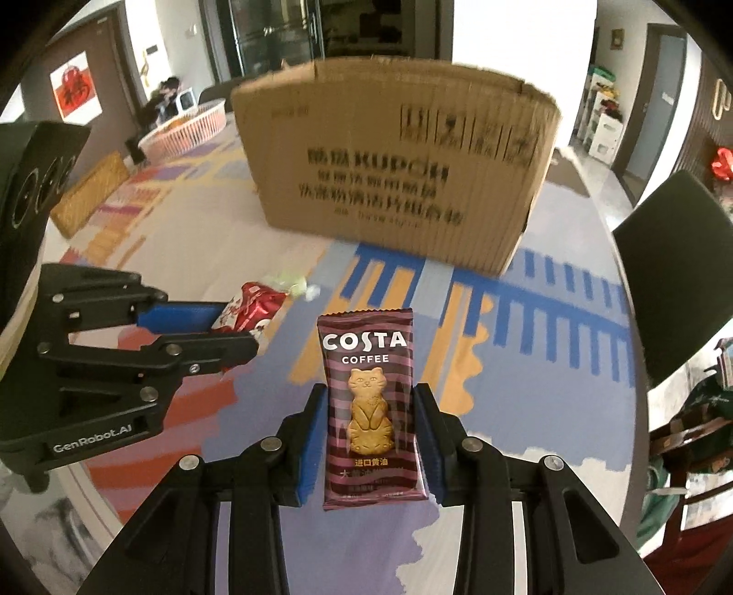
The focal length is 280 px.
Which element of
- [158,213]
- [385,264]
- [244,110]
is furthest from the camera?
[158,213]

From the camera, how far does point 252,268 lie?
0.244 meters

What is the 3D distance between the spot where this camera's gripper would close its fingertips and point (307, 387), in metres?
0.070

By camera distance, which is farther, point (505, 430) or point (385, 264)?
point (385, 264)

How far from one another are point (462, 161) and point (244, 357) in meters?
0.167

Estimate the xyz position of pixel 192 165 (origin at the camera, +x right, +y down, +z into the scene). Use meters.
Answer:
(-0.352, -0.295, 0.416)

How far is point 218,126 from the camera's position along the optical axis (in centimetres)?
50.6

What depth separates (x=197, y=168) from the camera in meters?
0.402

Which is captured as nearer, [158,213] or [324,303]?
[324,303]

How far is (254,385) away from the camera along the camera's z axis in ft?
0.603

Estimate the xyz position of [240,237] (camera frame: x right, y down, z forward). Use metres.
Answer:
(-0.138, -0.082, 0.270)

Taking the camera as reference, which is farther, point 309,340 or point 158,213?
point 158,213

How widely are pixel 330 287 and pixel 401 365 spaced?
126mm

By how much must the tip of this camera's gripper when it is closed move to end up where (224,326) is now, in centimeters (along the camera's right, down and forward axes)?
(-7.6, -3.1, 0.2)

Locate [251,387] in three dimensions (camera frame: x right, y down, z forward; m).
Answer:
(-0.084, 0.051, 0.183)

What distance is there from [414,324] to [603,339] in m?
0.174

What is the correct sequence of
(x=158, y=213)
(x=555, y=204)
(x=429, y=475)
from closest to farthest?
(x=429, y=475) → (x=555, y=204) → (x=158, y=213)

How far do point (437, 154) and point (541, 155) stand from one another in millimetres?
65

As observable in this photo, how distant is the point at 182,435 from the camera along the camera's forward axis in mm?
162

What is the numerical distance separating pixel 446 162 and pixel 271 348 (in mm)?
176

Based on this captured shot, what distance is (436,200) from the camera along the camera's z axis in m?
0.181

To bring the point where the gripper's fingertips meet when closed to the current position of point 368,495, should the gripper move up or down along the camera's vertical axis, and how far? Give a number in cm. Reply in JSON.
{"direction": "down", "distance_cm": 3.9}

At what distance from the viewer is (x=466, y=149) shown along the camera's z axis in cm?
14.0

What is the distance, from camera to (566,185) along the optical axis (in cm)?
32.3

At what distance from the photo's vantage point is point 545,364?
0.180 m

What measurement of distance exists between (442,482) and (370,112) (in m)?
0.185

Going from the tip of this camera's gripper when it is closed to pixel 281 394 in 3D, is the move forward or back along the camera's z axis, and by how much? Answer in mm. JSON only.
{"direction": "forward", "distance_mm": 51}
